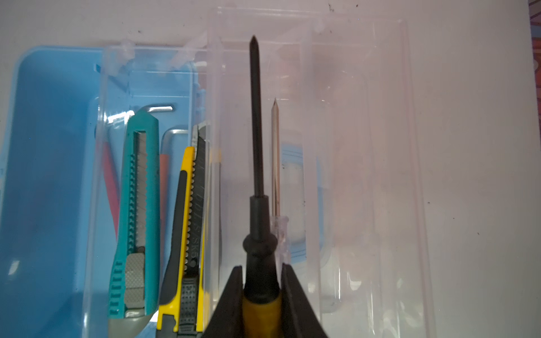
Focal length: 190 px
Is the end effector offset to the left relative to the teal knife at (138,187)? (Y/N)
N.
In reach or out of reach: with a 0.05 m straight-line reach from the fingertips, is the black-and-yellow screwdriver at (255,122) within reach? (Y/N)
N.
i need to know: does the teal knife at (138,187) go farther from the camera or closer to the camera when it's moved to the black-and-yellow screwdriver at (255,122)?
closer
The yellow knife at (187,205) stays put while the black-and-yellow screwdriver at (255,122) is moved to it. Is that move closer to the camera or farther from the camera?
farther
